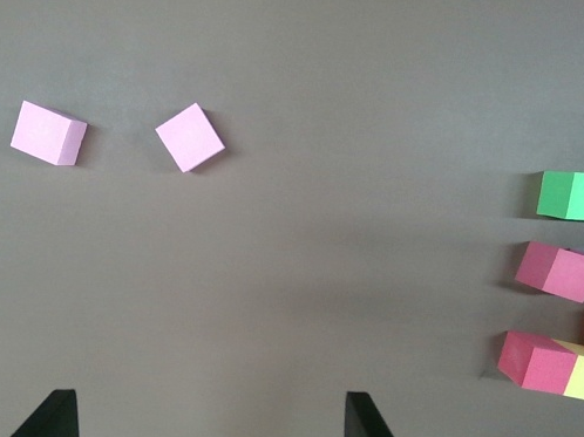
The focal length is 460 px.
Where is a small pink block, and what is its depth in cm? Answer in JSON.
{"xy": [187, 135], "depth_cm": 55.9}
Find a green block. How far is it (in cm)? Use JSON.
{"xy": [570, 195], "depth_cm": 56.2}
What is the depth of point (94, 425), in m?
0.699
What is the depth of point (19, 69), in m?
0.605
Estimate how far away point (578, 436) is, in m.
0.691
